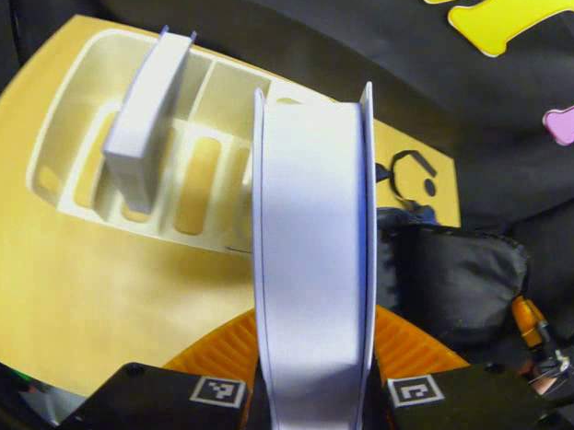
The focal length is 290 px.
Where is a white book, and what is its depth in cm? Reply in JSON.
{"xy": [314, 253], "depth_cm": 9.8}
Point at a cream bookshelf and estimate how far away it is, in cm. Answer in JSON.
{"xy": [212, 100], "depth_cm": 38.6}
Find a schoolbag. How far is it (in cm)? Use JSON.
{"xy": [459, 272], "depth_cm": 43.9}
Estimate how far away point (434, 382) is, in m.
0.07
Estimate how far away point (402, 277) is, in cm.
53.6
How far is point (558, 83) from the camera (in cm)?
41.5
